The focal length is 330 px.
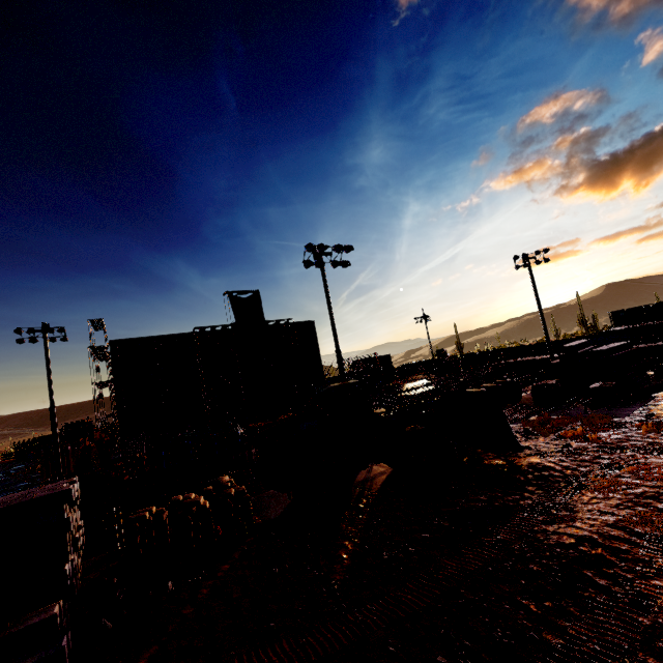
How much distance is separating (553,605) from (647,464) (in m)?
7.78

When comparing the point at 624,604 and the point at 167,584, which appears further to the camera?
the point at 167,584

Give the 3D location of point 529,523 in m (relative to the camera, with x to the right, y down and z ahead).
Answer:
(5.19, 5.03, 8.67)

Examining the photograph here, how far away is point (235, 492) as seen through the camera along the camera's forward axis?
37.7ft

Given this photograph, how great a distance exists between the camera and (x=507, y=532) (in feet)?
27.8

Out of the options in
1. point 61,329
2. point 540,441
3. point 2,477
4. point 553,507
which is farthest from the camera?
point 2,477

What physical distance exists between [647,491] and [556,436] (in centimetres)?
601

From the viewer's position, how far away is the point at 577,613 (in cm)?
579

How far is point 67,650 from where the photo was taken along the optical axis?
716 centimetres

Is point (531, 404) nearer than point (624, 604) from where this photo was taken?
No

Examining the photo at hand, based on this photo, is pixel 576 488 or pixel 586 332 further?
pixel 586 332

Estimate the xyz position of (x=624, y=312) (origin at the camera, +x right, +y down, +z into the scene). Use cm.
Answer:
(4367, -286, 4947)

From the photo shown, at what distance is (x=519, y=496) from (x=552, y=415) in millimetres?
10544

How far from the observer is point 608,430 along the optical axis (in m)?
14.6

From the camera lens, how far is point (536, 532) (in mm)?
8273

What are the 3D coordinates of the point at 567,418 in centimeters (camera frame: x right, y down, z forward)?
(1223, 449, 1720)

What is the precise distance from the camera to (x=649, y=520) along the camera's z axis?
782cm

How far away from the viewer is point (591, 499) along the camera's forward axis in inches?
365

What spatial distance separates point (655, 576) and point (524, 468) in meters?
5.45

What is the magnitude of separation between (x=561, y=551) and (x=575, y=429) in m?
10.5

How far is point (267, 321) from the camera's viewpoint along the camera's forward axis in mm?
41344

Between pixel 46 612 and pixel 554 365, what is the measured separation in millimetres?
27086

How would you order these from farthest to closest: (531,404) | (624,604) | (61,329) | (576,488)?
1. (61,329)
2. (531,404)
3. (576,488)
4. (624,604)
